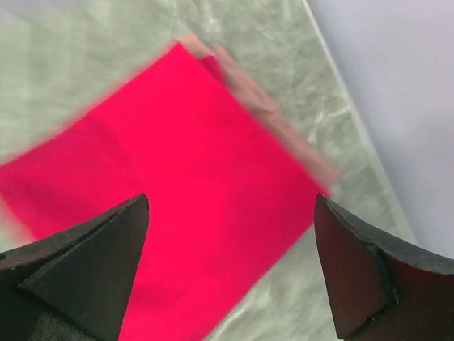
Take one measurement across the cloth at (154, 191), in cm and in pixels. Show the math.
Real size ≈ 23.3 cm
Edge pixels: (87, 111), (243, 296)
Size in the image = sqrt((243 - 87)^2 + (296 - 111)^2) = 242 px
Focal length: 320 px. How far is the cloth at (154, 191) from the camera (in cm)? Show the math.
Distance = focal length * real size / size in the image = 320 * 23.3 / 242 = 30.8 cm
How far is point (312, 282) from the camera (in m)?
0.340
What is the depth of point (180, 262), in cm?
29.6
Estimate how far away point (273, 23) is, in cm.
38.2
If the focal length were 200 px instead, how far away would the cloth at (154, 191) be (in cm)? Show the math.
Distance = focal length * real size / size in the image = 200 * 23.3 / 242 = 19.3 cm
